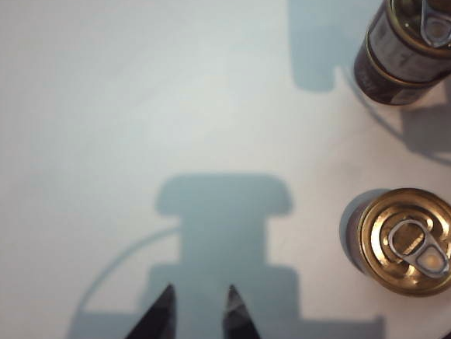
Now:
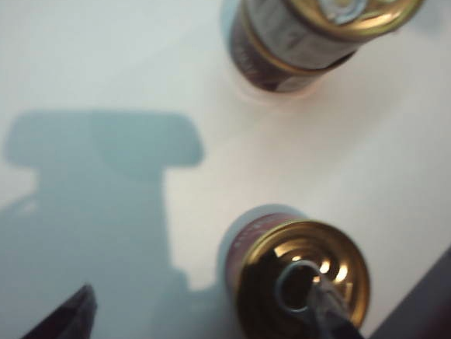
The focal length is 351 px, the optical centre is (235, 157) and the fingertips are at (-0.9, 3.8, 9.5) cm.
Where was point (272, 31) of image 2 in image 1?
[387, 56]
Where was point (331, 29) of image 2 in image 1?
[430, 51]
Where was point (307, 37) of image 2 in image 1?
[413, 57]
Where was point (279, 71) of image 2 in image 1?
[393, 84]
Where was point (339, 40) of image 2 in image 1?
[437, 58]
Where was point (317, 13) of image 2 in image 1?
[419, 42]
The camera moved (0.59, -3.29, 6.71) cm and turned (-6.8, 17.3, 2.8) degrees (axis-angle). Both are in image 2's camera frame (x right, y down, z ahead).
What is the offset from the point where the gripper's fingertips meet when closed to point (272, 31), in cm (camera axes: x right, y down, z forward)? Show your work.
Same point in image 1: (387, 56)
Lens distortion: small
Corrected for the turn = (387, 56) rotated by (6.8, -17.3, -2.8) degrees = (270, 14)
Parallax in y = 14 - 31 = -17 px
Pixels from centre = 14 - 157 = -143 px
Depth = (focal length * move down - pixels from centre * move ahead) / parallax = (351 * (-3.29) - (-143) * 6.71) / (-17) = (-1154.79 - (-959.53)) / (-17) = -195.26 / (-17) = 11.5 cm
Right of the camera = (x - centre x) * depth / focal length = (272 - 235) * 11.5 / 351 = 1.2 cm
Down from the camera = (y - centre y) * depth / focal length = (31 - 157) * 11.5 / 351 = -4.1 cm
Offset = (right, down, depth) - fingertips = (1.2, -4.1, 11.5) - (-0.9, 3.8, 9.5) = (2.1, -7.9, 2.0) cm
Would closing now pinch that exact spot? no
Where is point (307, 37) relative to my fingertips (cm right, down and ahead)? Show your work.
Same point in image 1: (413, 57)
Lens distortion: small, but there's too little parallax to triangulate reliably
Depth by eye ≈ 11.1 cm
Right of the camera = (x - centre x) * depth / focal length = (307 - 235) * 11.1 / 351 = 2.3 cm
Down from the camera = (y - centre y) * depth / focal length = (37 - 157) * 11.1 / 351 = -3.8 cm
Offset = (right, down, depth) - fingertips = (2.3, -3.8, 11.1) - (-0.9, 3.8, 9.5) = (3.2, -7.6, 1.6) cm
Would closing now pinch that exact spot? no
